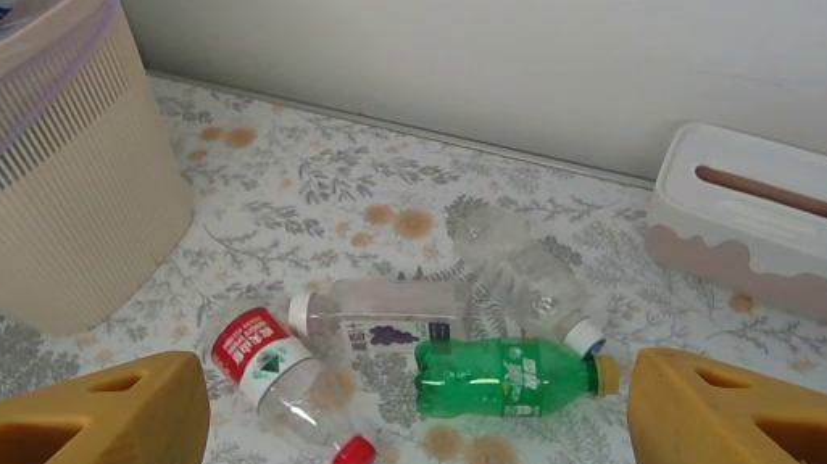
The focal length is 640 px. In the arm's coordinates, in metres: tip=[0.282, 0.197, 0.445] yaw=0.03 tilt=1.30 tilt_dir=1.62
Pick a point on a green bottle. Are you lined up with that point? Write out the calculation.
Green bottle: at (494, 377)
Going straight down, the gripper lands: below the picture
Gap right in the picture ≈ 0.034 m
Gap up in the picture ≈ 0.198 m
Picture right, in the arm's axes = (cos(yaw), sin(yaw)) = (cos(0.03), sin(0.03)) = (1.000, 0.030)
Picture up, in the arm's axes = (-sin(yaw), cos(yaw)) = (-0.030, 1.000)
Move = gap right · picture right + gap up · picture up = 0.034 · (1.000, 0.030) + 0.198 · (-0.030, 1.000) = (0.028, 0.199) m
Target = tip + move = (0.282, 0.197) + (0.028, 0.199) = (0.310, 0.396) m
Length of the move = √(0.028² + 0.199²) = 0.201 m
Lined up (within 0.02 m)? 0.201 ≥ 0.02, so no
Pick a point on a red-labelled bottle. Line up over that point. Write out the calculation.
Red-labelled bottle: at (257, 353)
Going straight down, the gripper lands: below the picture
Gap right in the picture ≈ -0.152 m
Gap up in the picture ≈ 0.221 m
Picture right, in the arm's axes = (cos(yaw), sin(yaw)) = (cos(0.03), sin(0.03)) = (1.000, 0.030)
Picture up, in the arm's axes = (-sin(yaw), cos(yaw)) = (-0.030, 1.000)
Move = gap right · picture right + gap up · picture up = -0.152 · (1.000, 0.030) + 0.221 · (-0.030, 1.000) = (-0.159, 0.216) m
Target = tip + move = (0.282, 0.197) + (-0.159, 0.216) = (0.123, 0.413) m
Length of the move = √((-0.159)² + 0.216²) = 0.268 m
Lined up before the move (within 0.02 m)? 0.268 ≥ 0.02, so no
